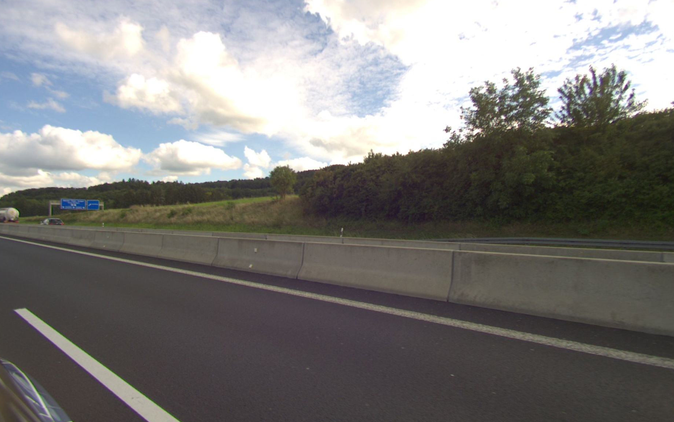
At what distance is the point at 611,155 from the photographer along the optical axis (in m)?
21.8

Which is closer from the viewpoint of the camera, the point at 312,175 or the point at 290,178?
the point at 312,175

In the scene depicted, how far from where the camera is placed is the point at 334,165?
126ft

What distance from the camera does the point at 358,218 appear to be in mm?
32255

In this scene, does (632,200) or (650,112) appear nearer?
(632,200)

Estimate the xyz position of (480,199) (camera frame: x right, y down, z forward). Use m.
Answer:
(9.55, -0.75, 24.72)

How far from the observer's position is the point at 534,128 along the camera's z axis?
22.6 m

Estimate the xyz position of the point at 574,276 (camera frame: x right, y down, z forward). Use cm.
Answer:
(326, 88, 513)

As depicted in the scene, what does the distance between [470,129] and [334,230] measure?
1354 cm

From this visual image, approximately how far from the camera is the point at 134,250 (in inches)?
547

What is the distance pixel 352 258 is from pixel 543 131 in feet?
79.5

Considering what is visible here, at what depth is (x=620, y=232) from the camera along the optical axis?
20.5 meters

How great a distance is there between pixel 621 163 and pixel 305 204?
79.0ft

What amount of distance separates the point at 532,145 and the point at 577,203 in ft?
15.3

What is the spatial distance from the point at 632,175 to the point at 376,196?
17283mm

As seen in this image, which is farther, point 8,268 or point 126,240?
point 126,240

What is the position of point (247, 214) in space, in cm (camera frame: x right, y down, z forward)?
(-1067, 42, 4334)

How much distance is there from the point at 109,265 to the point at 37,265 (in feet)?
8.02

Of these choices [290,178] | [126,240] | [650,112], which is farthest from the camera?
[290,178]

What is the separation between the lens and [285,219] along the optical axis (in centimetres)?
3777

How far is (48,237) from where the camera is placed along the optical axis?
73.0ft

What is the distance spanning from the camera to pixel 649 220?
2016 cm

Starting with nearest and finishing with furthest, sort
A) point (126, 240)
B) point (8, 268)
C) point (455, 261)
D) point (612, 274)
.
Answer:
point (612, 274), point (455, 261), point (8, 268), point (126, 240)
